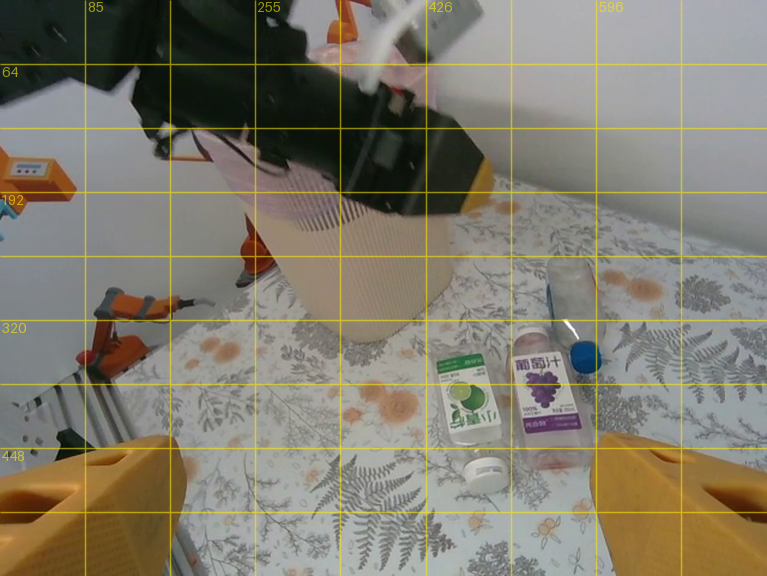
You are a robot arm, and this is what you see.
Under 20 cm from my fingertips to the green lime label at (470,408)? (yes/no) No.
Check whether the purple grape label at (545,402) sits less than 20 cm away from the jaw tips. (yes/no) No.
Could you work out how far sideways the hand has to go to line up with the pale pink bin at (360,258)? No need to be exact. 3 cm left.
